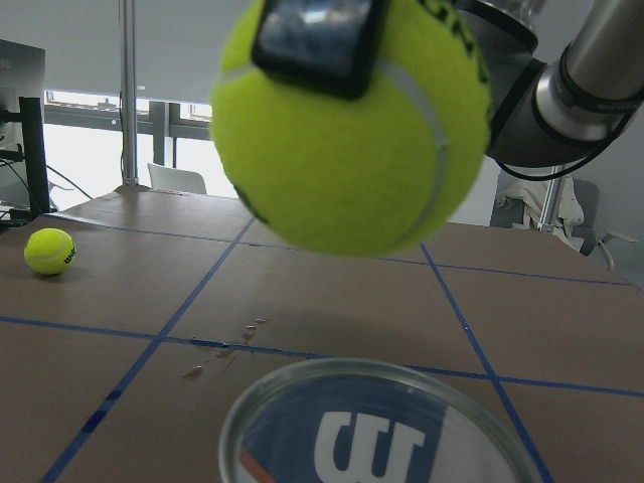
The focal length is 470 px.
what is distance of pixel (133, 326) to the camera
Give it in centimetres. Approximately 57.8cm.
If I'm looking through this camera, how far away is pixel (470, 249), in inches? I'd say 42.8in.
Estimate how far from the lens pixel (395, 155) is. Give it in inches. Roughly 3.6in from the viewpoint.
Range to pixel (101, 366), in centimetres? Roughly 49.1cm from the viewpoint.
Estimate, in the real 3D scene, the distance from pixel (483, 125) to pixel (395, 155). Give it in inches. Approximately 0.9in.
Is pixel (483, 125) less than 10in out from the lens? yes
